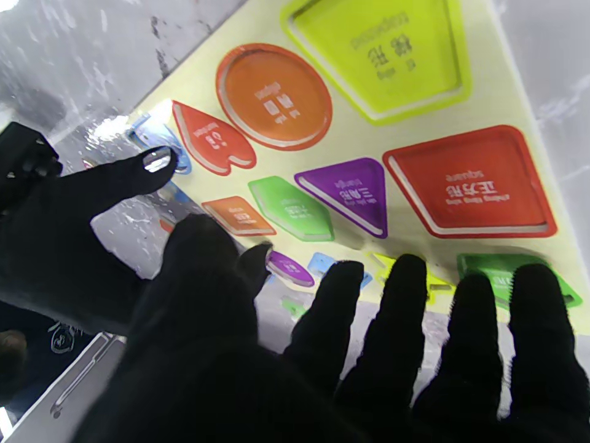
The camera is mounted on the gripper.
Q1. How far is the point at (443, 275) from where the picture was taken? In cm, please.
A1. 16.0 cm

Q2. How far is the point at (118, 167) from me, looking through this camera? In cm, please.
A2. 19.3 cm

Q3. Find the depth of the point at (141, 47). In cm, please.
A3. 15.7 cm

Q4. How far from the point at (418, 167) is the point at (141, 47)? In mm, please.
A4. 133 mm

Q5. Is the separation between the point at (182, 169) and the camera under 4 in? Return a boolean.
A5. false

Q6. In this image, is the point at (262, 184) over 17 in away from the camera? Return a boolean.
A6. false

